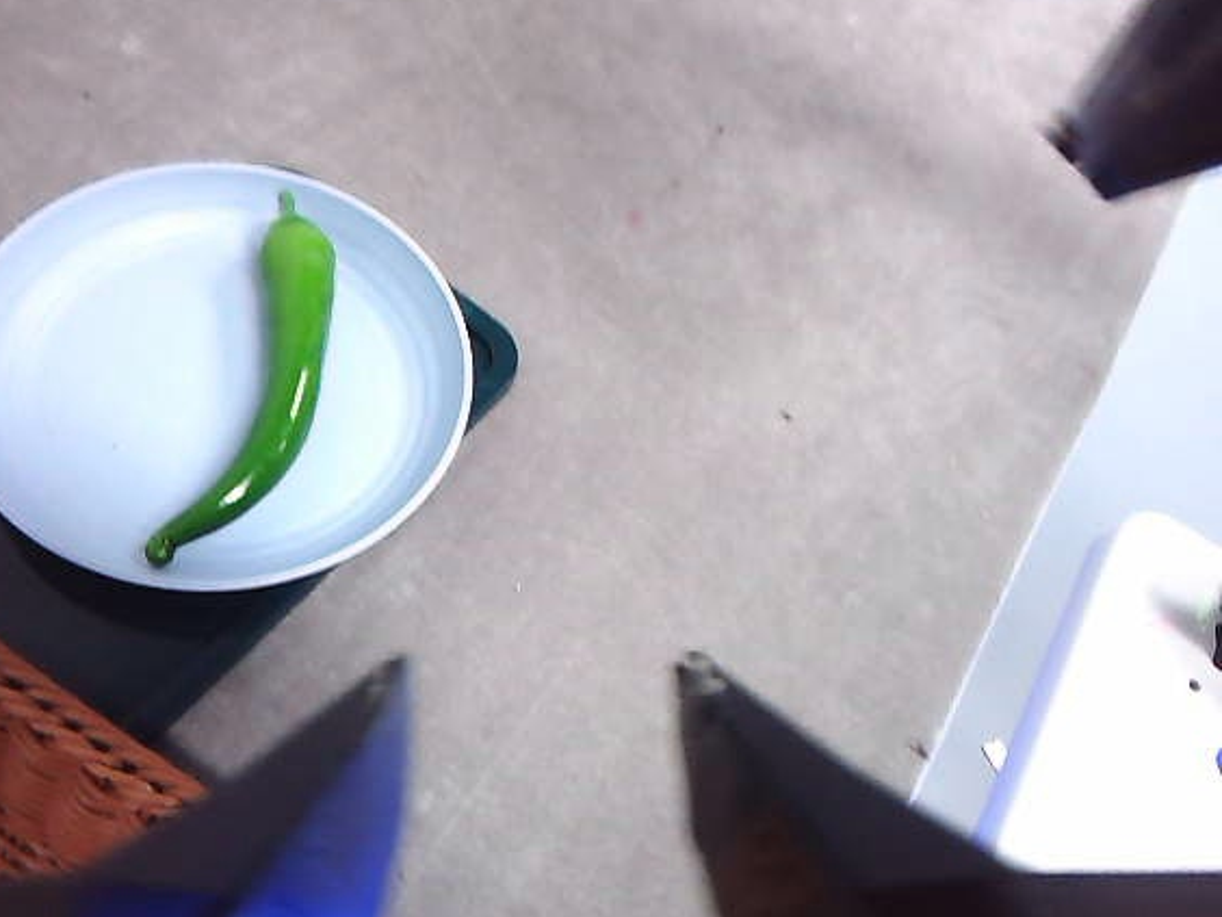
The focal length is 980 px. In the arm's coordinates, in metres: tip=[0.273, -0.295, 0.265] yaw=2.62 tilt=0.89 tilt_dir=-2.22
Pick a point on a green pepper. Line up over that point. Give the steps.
Green pepper: pixel (295, 259)
Going straight down, the gripper lands at: (435, 913)
Offset right in the image ≈ -0.077 m
Offset up in the image ≈ 0.254 m
Image right, in the arm's axes = (cos(yaw), sin(yaw)) = (cos(2.62), sin(2.62)) = (-0.867, 0.498)
Image up, in the arm's axes = (-sin(yaw), cos(yaw)) = (-0.498, -0.867)
Move = offset right * image right + offset up * image up = -0.077 * (-0.867, 0.498) + 0.254 * (-0.498, -0.867) = (-0.060, -0.259) m
Target = tip + move = (0.273, -0.295) + (-0.060, -0.259) = (0.213, -0.554) m
Length of the move = sqrt((-0.060)^2 + (-0.259)^2) = 0.266 m
Lined up to begin with (within 0.02 m)? 0.266 >= 0.02, so no
